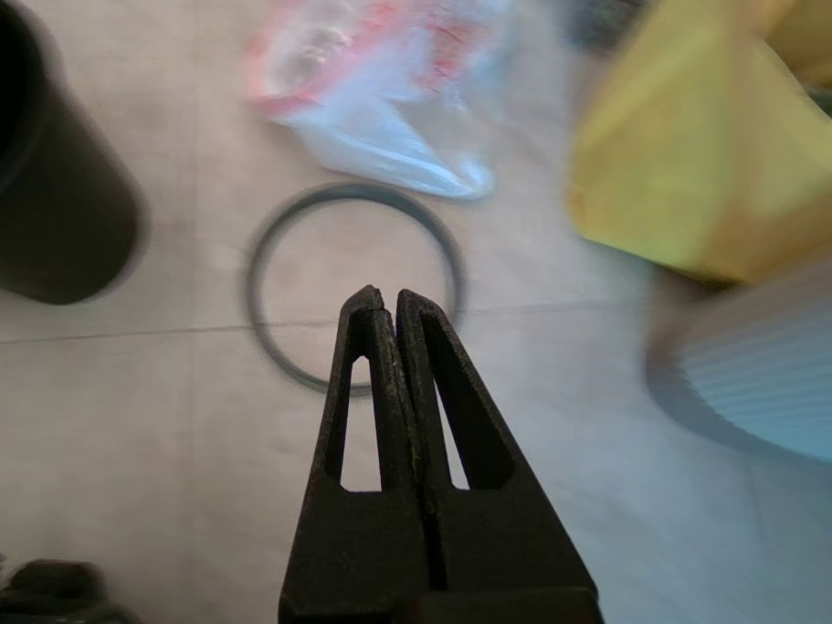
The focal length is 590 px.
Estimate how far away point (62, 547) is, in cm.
64.9
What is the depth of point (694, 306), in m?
0.663
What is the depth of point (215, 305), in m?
0.702
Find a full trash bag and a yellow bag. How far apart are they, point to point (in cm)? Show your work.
Full trash bag: at (390, 111), depth: about 61.1 cm
Yellow bag: at (700, 174), depth: about 51.9 cm
Gap across the image: about 28.7 cm
Depth gap = 61.1 - 51.9 = 9.2 cm
Straight-line distance = sqrt(gap across the image^2 + depth gap^2) = sqrt(28.7^2 + 9.2^2) = 30.1 cm
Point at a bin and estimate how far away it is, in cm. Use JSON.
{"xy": [62, 218], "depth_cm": 54.3}
